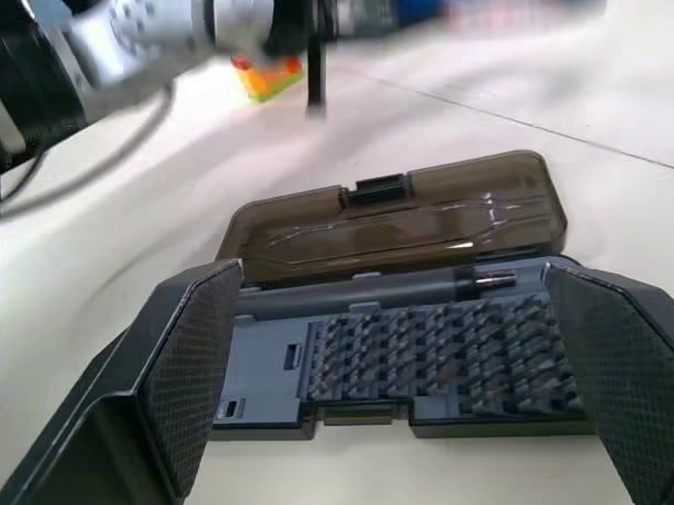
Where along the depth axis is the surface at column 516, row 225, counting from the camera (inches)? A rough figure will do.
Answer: 9 in
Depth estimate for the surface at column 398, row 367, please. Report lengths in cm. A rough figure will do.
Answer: 19 cm
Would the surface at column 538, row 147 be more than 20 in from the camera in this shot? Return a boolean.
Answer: False
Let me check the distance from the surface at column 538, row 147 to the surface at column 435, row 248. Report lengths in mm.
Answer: 107 mm
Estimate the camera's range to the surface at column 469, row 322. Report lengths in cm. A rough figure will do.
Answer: 20 cm
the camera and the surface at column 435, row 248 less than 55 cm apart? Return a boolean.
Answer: True
